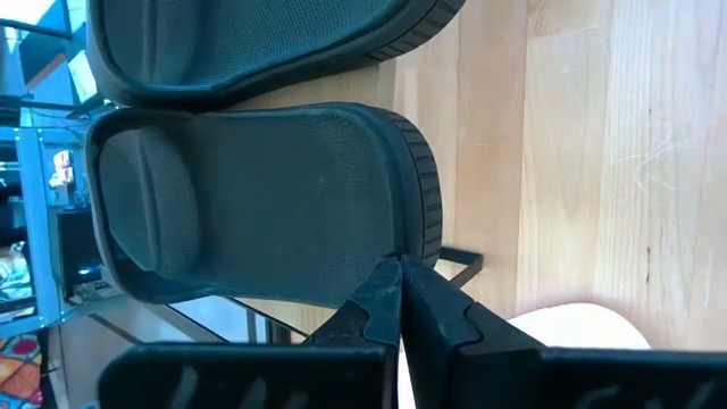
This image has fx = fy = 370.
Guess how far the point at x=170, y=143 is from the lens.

19.1 centimetres

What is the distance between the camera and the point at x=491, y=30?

24.4 centimetres

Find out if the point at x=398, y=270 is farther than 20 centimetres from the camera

No

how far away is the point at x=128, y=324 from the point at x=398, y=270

340.3 centimetres

